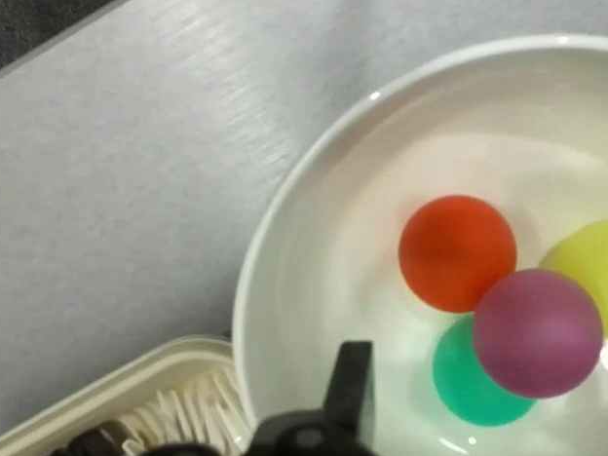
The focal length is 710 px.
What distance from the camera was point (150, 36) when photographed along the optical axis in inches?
10.47

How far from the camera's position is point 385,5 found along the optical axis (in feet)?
0.820

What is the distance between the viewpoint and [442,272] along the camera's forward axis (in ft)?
0.814

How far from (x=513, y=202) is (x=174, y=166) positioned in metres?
0.125

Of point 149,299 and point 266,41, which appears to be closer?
point 266,41

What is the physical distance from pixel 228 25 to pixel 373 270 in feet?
0.326

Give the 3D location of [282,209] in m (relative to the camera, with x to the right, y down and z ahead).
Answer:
(-0.006, -0.005, 0.198)

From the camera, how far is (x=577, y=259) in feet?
0.788

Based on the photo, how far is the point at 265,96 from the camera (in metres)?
0.265

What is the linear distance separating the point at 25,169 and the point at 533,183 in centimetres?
18.7

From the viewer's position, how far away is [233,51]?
0.263 metres

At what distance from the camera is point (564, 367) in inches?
8.25

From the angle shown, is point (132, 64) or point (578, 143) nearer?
point (578, 143)

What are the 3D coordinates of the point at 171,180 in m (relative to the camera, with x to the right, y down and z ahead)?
(-0.048, -0.017, 0.279)

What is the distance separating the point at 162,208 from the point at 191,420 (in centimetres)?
8.7

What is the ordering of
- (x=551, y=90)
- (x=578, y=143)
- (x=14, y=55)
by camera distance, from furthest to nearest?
(x=14, y=55)
(x=578, y=143)
(x=551, y=90)

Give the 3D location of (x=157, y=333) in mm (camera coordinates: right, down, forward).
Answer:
(-58, 43, 299)

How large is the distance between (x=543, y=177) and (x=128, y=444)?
19.5cm

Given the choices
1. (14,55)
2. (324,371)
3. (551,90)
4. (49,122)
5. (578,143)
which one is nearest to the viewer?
(551,90)

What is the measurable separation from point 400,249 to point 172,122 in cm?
9.5

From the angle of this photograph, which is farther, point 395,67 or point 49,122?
point 49,122

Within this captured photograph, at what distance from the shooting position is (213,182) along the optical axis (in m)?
0.277

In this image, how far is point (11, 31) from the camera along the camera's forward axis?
112.4 centimetres
